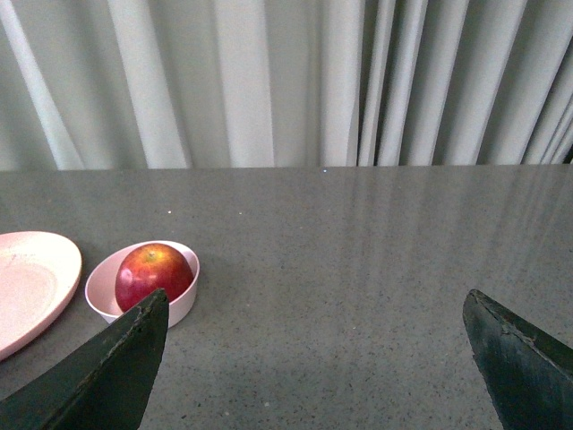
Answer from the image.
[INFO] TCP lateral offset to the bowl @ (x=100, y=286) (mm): left by 217
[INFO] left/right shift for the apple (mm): left by 144
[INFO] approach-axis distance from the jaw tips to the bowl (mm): 230
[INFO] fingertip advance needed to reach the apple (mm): 213
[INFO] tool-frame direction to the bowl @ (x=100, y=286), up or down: down
